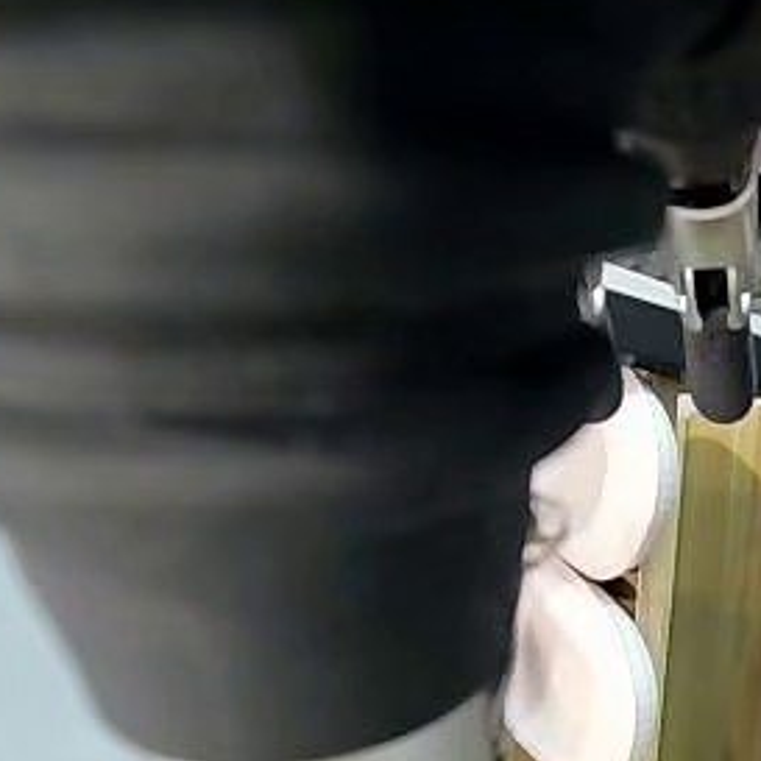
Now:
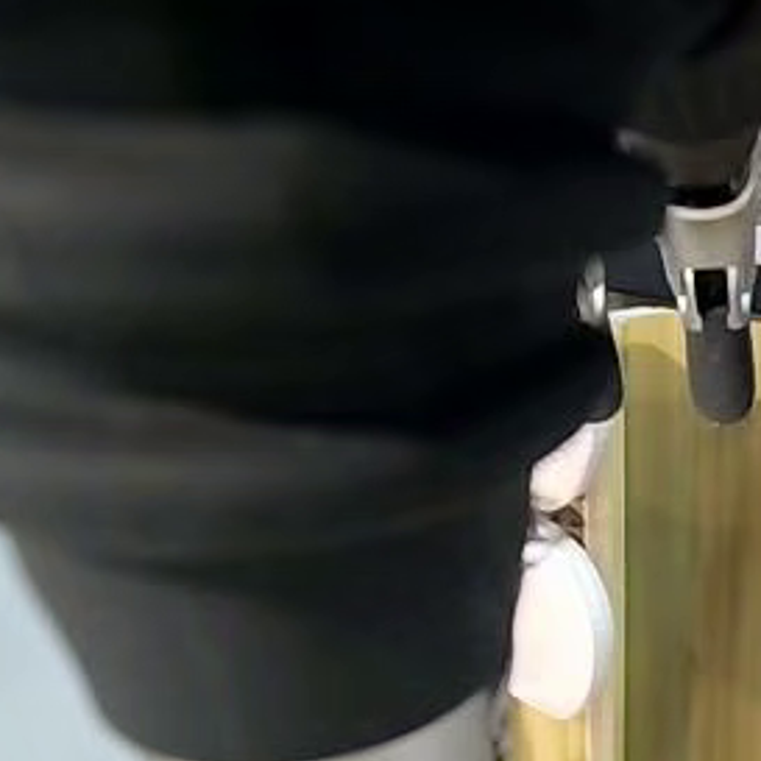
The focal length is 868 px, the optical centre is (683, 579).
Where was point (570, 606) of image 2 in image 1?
[612, 671]
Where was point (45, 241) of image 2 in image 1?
on the gripper
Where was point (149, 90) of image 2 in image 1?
on the gripper
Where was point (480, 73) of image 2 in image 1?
on the gripper
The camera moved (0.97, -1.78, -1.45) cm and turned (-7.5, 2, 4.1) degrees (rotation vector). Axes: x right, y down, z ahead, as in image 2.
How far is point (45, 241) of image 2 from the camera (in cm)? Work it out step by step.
Match in image 1: it moves with the camera, so can't triangulate
Depth ≈ 4.0 cm
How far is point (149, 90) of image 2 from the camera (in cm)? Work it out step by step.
Match in image 1: it moves with the camera, so can't triangulate
Depth ≈ 3.8 cm
